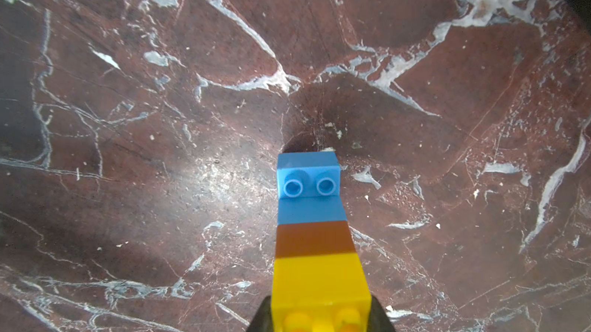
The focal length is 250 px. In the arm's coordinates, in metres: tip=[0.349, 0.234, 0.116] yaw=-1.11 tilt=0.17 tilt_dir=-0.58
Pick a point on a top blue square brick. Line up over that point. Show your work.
Top blue square brick: pixel (308, 171)
Going straight down, the gripper lands at: (320, 308)
Error right in the picture ≈ 0.000 m
Error up in the picture ≈ 0.034 m
Picture right, in the arm's axes = (cos(yaw), sin(yaw)) = (cos(-1.11), sin(-1.11)) = (0.445, -0.896)
Picture up, in the arm's axes = (-sin(yaw), cos(yaw)) = (0.896, 0.445)
Move = error right × picture right + error up × picture up = 0.000 × (0.445, -0.896) + 0.034 × (0.896, 0.445) = (0.030, 0.015) m
Target = tip + move = (0.349, 0.234) + (0.030, 0.015) = (0.379, 0.249) m
Length of the move = √(0.030² + 0.015²) = 0.034 m
Lined up already (within 0.02 m)? 0.034 ≥ 0.02, so no
